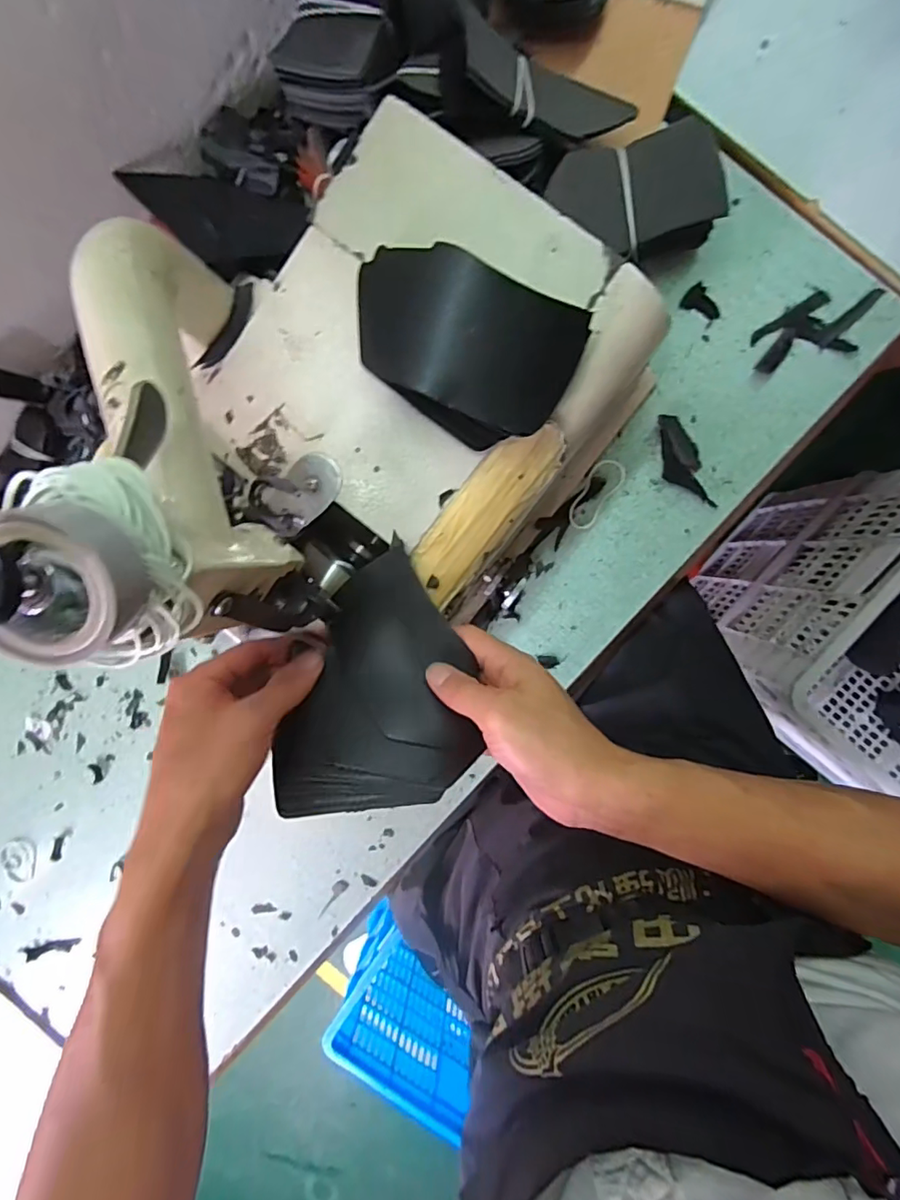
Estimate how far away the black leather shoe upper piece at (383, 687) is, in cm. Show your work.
Endpoints: (392, 544), (392, 809)
True size ~ 16.9 cm
Size in the image = 809 - 544 = 265 px
Focal length ~ 530 px
Distance = focal length * true size / size in the image = 530 * 16.9 / 265 = 33.8 cm
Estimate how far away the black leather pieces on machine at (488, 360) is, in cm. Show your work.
Endpoints: (358, 272), (573, 378)
True size ~ 14.3 cm
Size in the image = sqrt((573 - 358)**2 + (378 - 272)**2) = 240 px
Distance = focal length * true size / size in the image = 530 * 14.3 / 240 = 31.6 cm
